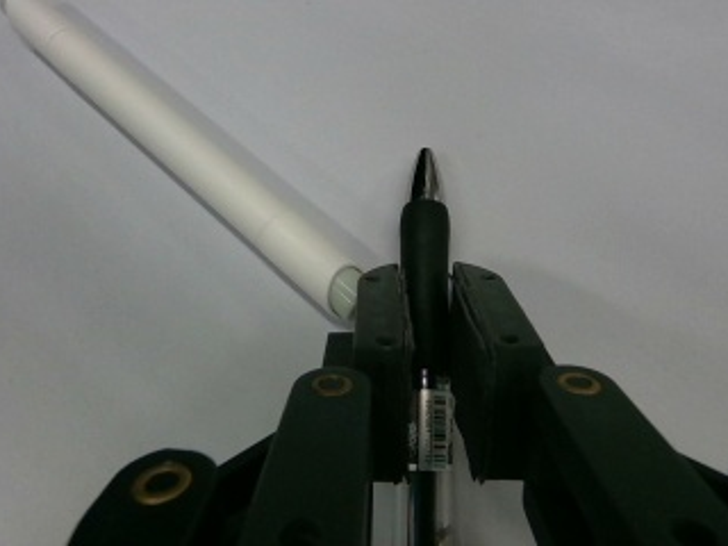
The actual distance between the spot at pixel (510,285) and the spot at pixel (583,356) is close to 2.2 cm.
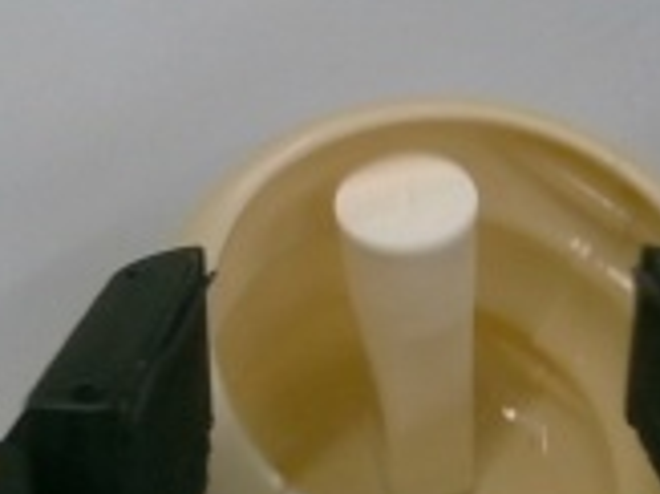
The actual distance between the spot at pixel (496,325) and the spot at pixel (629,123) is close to 12.8 cm.
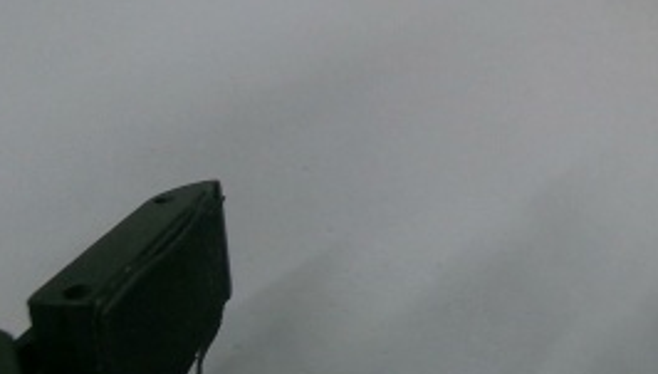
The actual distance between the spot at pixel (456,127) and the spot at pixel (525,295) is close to 4.9 cm.
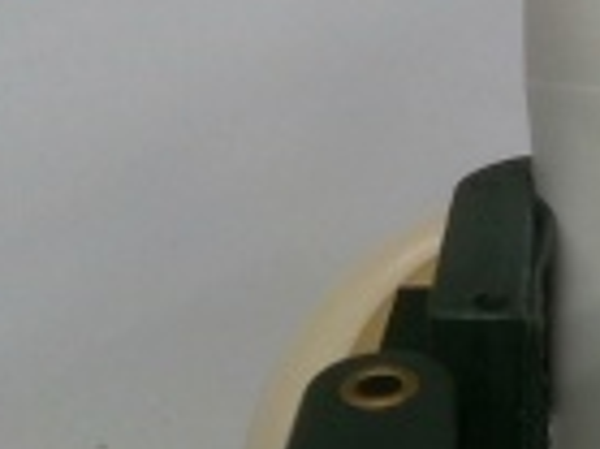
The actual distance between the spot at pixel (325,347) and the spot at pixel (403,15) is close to 19.6 cm.
